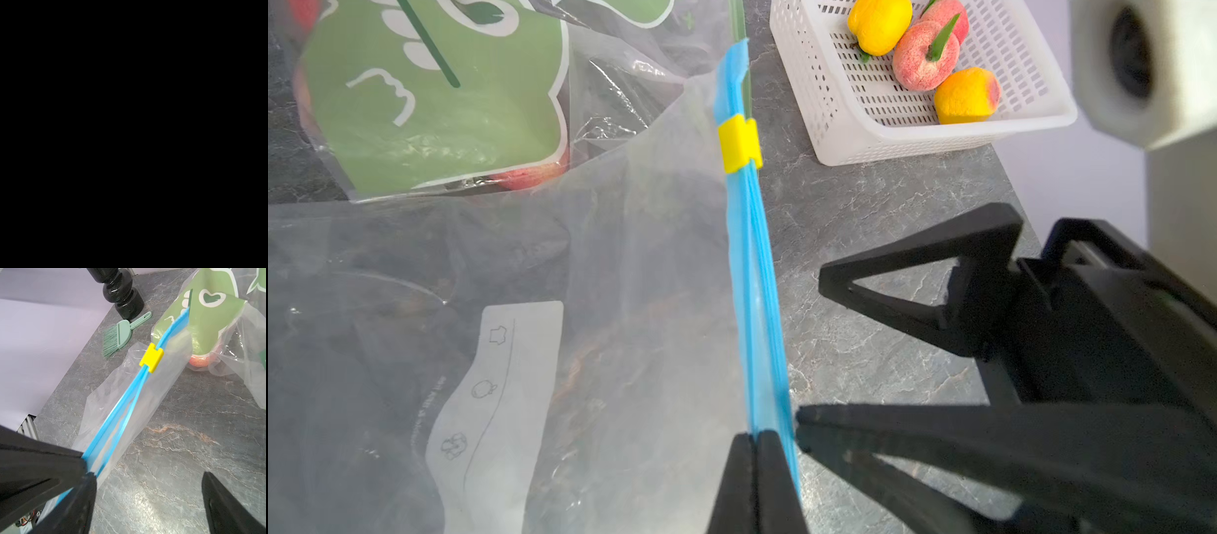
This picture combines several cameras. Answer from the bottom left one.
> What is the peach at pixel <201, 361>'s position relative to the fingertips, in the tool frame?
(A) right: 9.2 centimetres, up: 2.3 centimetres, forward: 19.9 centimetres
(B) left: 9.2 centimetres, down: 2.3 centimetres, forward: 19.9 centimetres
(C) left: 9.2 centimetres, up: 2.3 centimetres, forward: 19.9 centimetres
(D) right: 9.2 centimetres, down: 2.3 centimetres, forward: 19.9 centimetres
A
